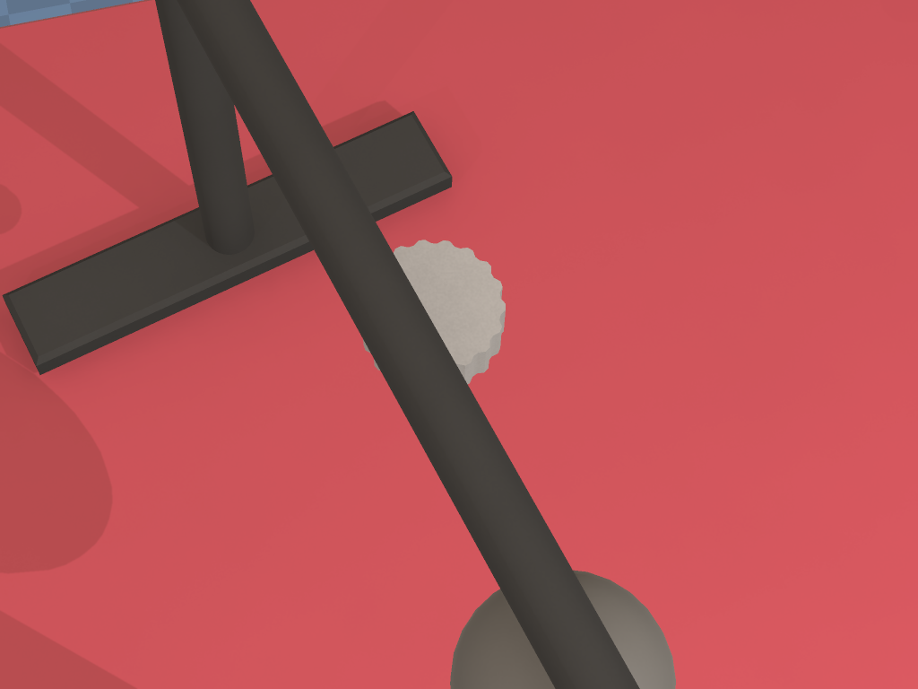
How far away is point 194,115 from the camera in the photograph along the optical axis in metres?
0.65

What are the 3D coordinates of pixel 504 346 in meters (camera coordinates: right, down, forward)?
(0.016, 0.001, 0.737)

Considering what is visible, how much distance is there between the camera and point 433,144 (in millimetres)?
757

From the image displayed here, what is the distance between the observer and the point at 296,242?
73.9 centimetres

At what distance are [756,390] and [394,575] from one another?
142 millimetres

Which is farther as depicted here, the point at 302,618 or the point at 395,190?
the point at 395,190

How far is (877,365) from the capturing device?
73.6 centimetres

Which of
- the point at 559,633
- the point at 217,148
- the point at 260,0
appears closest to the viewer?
the point at 559,633

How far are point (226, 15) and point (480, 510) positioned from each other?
150 millimetres

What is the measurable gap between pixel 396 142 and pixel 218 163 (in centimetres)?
9.7

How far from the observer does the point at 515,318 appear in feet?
2.43

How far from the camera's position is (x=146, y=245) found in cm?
73.7

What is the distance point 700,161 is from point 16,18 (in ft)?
3.57

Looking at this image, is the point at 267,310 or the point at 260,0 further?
the point at 260,0

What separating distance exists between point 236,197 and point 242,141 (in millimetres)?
71

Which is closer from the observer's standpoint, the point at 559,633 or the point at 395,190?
the point at 559,633

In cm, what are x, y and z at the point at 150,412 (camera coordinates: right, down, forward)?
(-10.6, 2.3, 72.5)

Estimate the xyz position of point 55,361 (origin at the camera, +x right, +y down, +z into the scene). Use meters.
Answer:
(-0.138, 0.006, 0.724)

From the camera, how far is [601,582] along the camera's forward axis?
526 millimetres

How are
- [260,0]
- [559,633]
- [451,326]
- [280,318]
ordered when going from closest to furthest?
[559,633] < [451,326] < [280,318] < [260,0]

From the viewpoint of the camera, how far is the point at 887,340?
0.74m

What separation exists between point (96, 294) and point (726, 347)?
220 millimetres

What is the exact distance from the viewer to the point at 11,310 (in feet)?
2.39
